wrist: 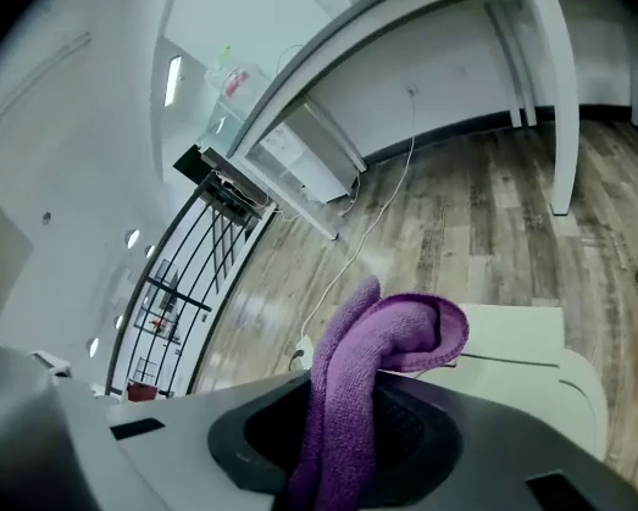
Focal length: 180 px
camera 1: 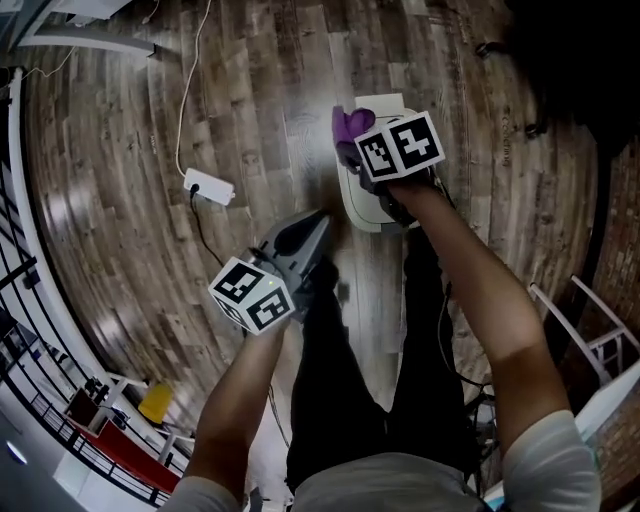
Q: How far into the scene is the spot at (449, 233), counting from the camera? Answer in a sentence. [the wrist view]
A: The spot at (449, 233) appears at a camera distance of 61 centimetres.
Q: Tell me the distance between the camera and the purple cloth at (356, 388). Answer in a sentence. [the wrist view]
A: The camera is separated from the purple cloth at (356, 388) by 7 centimetres.
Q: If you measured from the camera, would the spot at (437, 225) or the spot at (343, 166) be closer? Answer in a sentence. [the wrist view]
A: Of the spot at (437, 225) and the spot at (343, 166), nearest the camera position is the spot at (437, 225).
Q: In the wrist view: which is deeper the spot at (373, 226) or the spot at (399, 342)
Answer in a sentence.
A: Of the spot at (373, 226) and the spot at (399, 342), the one sitting further away is the spot at (373, 226).
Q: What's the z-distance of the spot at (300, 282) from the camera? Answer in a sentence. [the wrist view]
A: The range from the camera to the spot at (300, 282) is 115 centimetres.
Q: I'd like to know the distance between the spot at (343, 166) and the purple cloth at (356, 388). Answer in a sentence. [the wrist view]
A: The purple cloth at (356, 388) lies at a distance from the spot at (343, 166) of about 146 centimetres.
